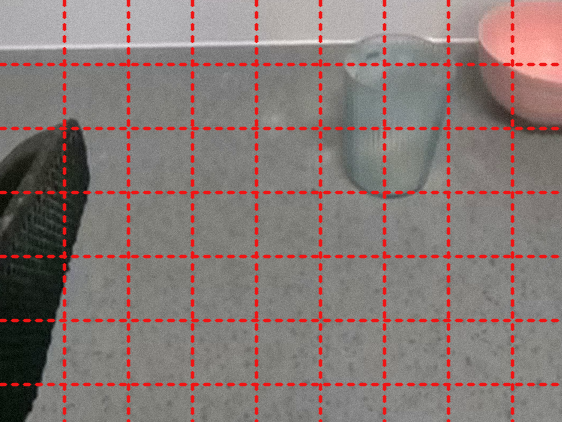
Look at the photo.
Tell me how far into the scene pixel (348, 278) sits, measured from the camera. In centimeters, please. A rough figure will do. roughly 51cm
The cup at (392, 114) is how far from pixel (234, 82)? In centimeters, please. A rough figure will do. roughly 24cm
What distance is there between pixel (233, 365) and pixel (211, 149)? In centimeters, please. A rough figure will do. roughly 23cm
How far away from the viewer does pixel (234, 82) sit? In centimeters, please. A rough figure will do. roughly 69cm
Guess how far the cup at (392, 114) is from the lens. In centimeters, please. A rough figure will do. roughly 50cm
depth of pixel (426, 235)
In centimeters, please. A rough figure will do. roughly 53cm
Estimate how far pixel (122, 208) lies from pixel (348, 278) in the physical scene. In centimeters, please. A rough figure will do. roughly 19cm
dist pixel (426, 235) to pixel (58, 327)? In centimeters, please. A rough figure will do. roughly 28cm
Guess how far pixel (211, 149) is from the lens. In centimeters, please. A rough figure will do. roughly 62cm
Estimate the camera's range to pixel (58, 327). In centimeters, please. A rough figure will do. roughly 48cm
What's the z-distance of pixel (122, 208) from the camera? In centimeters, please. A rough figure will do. roughly 56cm
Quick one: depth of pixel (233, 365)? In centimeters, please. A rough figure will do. roughly 45cm
